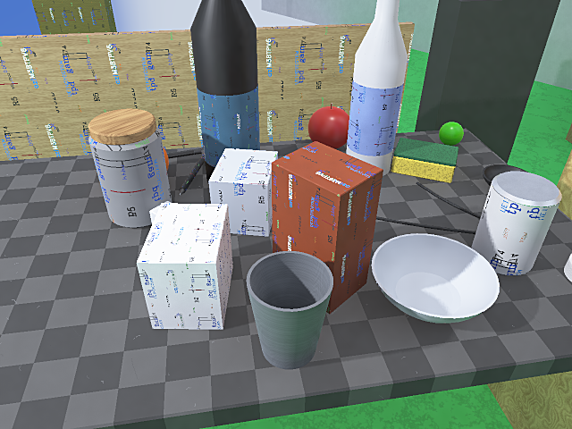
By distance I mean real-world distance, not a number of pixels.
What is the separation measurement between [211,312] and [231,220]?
0.167m

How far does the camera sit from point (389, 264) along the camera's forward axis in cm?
54.8

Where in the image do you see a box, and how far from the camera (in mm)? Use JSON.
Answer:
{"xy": [327, 213], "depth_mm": 438}

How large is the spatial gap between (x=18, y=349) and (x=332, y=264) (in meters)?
0.333

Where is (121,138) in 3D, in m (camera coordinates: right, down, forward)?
(-0.199, -0.092, 0.554)

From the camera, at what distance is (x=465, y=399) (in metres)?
1.383

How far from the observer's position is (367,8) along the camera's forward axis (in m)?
4.638

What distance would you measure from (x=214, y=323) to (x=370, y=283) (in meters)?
0.192

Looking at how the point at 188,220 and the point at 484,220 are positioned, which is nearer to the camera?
the point at 188,220

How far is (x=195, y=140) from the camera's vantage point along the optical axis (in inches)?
46.97

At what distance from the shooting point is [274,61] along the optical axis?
1108 mm

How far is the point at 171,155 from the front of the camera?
2.603 feet

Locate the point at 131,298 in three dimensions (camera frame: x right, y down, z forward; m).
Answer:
(-0.178, 0.096, 0.526)

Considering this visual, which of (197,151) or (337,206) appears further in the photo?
(197,151)

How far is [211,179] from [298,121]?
2.210ft

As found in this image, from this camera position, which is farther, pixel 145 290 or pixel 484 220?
pixel 484 220

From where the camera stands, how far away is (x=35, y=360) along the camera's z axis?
455 millimetres

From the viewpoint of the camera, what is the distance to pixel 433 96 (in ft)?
6.135
